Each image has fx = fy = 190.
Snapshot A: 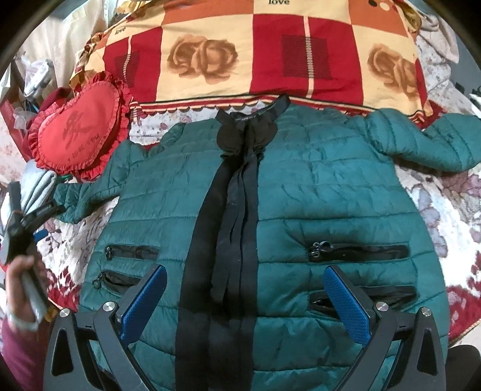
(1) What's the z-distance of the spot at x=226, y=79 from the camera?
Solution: 37.2 cm
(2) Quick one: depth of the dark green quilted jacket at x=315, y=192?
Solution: 19.0 cm
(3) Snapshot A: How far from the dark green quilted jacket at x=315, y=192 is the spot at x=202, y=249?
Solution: 13.3 cm
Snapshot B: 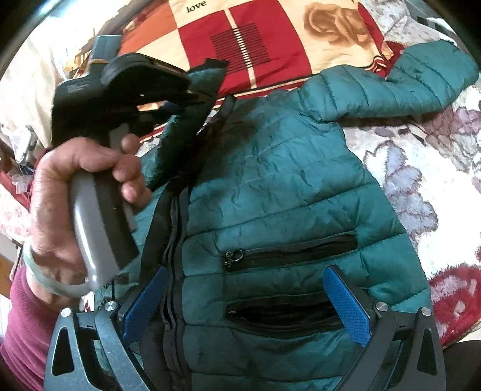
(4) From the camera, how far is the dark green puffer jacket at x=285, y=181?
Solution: 17.4 cm
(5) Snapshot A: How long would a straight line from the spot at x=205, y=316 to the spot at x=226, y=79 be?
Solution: 48.3 cm
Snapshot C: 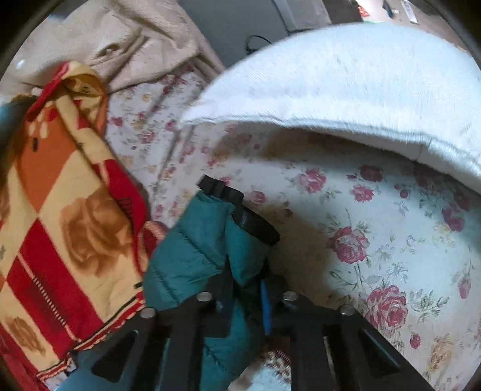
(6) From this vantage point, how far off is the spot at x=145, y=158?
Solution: 29.3 cm
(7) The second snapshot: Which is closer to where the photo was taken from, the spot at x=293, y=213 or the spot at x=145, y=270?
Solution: The spot at x=293, y=213
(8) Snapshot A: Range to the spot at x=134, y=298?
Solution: 7.1 cm
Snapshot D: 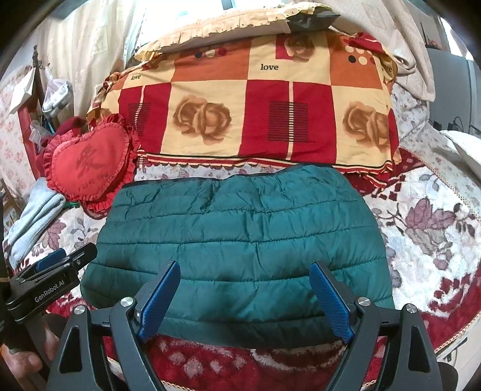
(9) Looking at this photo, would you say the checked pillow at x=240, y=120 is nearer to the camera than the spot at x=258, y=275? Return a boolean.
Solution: False
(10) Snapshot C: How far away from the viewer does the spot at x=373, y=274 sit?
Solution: 9.9 cm
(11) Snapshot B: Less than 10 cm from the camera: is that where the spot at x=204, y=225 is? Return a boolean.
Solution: False
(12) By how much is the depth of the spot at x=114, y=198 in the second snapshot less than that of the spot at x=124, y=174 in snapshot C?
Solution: 16.4 cm
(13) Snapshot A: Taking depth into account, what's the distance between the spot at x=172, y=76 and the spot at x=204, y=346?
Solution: 58.6 cm
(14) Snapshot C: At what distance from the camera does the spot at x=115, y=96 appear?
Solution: 25.2 cm
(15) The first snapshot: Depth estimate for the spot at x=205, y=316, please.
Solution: 14.6 cm
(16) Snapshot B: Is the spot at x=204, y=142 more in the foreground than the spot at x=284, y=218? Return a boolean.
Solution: False
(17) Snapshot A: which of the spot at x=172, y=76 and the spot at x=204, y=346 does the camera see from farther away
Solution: The spot at x=172, y=76
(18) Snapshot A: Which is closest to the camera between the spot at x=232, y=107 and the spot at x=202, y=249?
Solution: The spot at x=202, y=249
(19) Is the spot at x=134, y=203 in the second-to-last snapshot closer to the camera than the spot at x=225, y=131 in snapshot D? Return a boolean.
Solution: True
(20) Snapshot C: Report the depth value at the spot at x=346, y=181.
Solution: 13.4 cm
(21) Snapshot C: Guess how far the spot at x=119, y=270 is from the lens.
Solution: 25.7 cm
